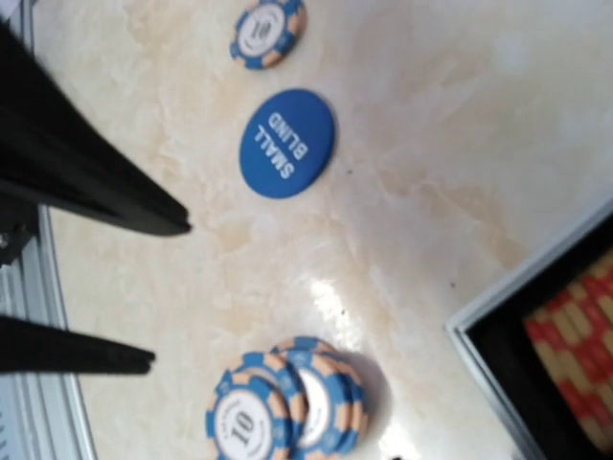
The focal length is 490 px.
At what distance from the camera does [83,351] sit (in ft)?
0.306

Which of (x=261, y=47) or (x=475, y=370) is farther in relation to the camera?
(x=261, y=47)

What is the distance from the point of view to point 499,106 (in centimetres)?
15.8

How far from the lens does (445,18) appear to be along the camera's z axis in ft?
0.574

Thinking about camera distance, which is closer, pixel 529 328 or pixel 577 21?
pixel 529 328

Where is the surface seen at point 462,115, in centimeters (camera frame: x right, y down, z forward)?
(5.7, -4.1, 16.5)

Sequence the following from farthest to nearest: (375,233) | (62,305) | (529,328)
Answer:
(62,305) → (375,233) → (529,328)

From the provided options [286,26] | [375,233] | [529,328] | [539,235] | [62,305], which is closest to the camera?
[529,328]

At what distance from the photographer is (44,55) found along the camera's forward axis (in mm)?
394

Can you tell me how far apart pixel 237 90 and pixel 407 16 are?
0.295 ft

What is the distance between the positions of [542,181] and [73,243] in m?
0.269

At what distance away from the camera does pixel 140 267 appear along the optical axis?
0.822 ft

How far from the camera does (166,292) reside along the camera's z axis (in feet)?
0.772

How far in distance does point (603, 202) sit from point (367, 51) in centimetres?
11.9

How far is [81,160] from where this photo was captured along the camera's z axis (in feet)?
0.298

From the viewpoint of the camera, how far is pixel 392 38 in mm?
188

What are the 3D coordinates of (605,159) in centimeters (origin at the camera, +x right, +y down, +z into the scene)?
(9.4, -2.2, 13.5)

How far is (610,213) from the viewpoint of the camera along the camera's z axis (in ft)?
0.345

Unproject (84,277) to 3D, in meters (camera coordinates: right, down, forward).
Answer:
(-0.131, 0.028, 0.280)

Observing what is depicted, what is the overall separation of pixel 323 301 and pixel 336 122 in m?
0.072

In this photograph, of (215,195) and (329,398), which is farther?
(215,195)

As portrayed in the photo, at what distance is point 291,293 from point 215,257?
0.047 metres

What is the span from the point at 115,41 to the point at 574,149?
298 mm
